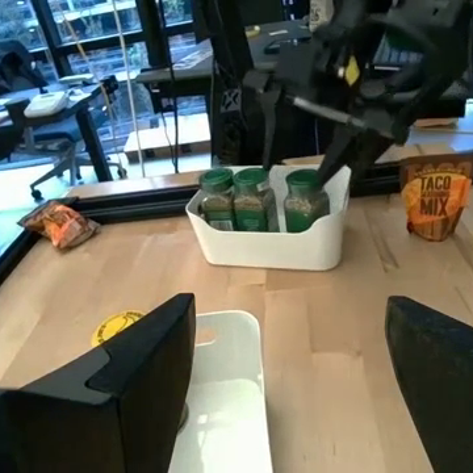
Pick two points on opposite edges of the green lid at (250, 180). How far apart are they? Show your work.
Physical span ~ 4.0 cm
Edges: (234, 180), (267, 180)
Span in the image = 267 - 234 = 33 px
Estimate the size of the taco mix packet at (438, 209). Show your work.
Physical span ~ 10.8 cm
Edges: (438, 155), (438, 241)
Span in the image = 241 - 155 = 86 px
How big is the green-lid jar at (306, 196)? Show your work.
Physical span ~ 7.0 cm
Edges: (306, 170), (306, 229)
Span in the image = 229 - 170 = 59 px
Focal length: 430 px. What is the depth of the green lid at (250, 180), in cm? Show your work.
Distance = focal length * physical span / span in the image = 430 * 4.0 / 33 = 52.1 cm
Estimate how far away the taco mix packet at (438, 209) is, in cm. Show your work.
Distance = focal length * physical span / span in the image = 430 * 10.8 / 86 = 54.0 cm
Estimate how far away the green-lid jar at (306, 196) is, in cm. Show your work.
Distance = focal length * physical span / span in the image = 430 * 7.0 / 59 = 51.0 cm
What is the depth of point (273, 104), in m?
0.449
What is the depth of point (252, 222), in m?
0.527
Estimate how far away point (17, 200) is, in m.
3.025
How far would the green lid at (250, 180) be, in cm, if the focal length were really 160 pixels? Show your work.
Distance = focal length * physical span / span in the image = 160 * 4.0 / 33 = 19.4 cm
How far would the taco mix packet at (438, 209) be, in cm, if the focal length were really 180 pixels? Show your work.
Distance = focal length * physical span / span in the image = 180 * 10.8 / 86 = 22.6 cm
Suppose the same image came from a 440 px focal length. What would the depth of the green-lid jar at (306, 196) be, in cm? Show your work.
Distance = focal length * physical span / span in the image = 440 * 7.0 / 59 = 52.2 cm
